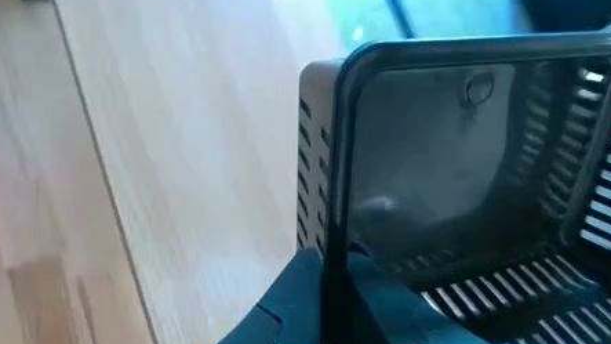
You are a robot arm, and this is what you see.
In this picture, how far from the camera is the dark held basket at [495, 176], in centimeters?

roughly 17.2 cm

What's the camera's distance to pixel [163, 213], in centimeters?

roughly 24.6 cm

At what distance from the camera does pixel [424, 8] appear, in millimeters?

roughly 2169 mm

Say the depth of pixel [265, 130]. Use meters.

roughly 0.299 m

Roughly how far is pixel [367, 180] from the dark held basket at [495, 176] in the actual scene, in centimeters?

roughly 5.3 cm

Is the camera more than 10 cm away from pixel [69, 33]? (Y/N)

Y

